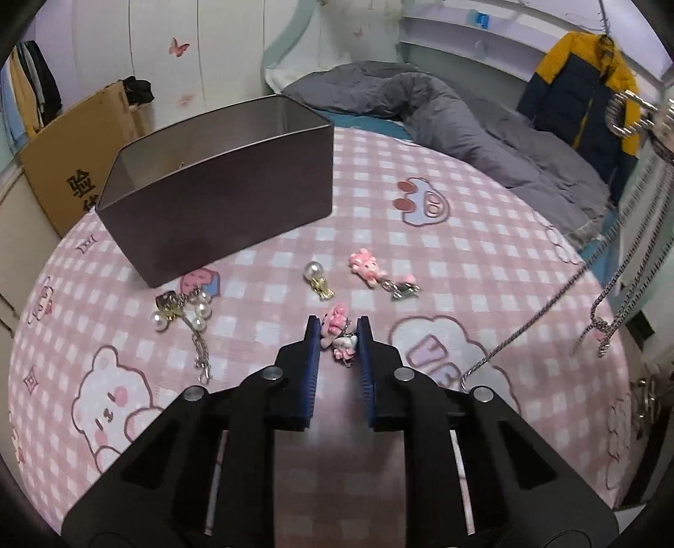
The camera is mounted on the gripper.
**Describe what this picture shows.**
A black gripper holds a small pink trinket over a table with a pink checked cloth, where other small trinkets and a dark box sit, with a bed and hanging clothes behind.

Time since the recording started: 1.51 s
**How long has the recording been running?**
1.51 s

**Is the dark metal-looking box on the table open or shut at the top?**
Open at the top

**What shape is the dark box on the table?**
Rectangular

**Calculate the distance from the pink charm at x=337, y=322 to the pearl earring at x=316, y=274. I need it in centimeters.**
The 3D distance between the pink charm at x=337, y=322 and the pearl earring at x=316, y=274 comes to 3 cm.

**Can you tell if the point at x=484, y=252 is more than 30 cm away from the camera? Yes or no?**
No.

